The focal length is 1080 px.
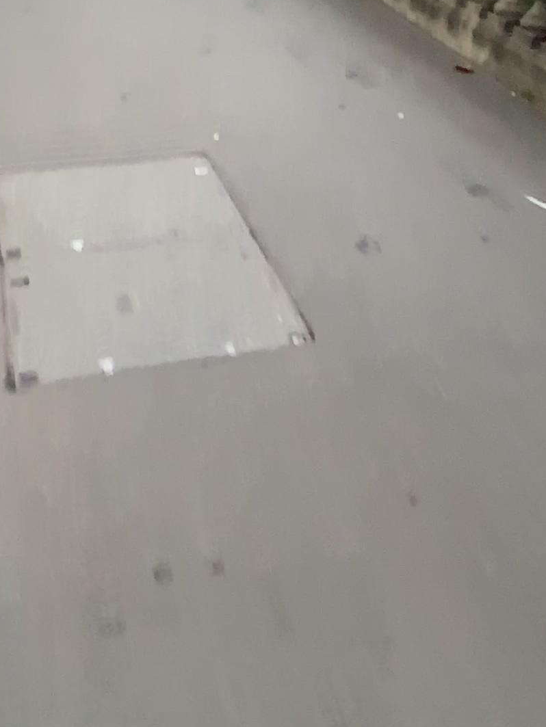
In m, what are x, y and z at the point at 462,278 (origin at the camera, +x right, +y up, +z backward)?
(0.52, 0.23, -2.95)

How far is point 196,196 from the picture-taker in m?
3.47

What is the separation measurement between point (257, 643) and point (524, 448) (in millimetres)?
763

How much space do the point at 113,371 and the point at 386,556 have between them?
2.84 ft

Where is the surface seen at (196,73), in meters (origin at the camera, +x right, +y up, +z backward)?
(-0.33, 1.22, -4.52)

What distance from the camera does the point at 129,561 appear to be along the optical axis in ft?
6.62

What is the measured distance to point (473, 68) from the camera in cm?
459

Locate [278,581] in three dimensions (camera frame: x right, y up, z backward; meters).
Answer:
(0.01, -0.38, -1.97)

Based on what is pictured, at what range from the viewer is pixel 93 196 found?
11.4 ft

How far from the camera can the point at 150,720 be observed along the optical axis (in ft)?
5.66

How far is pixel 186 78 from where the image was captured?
447 cm

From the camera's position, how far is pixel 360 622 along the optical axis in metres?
1.88

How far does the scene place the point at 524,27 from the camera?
442cm

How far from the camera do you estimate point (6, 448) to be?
2319 mm

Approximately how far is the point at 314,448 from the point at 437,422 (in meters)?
0.29
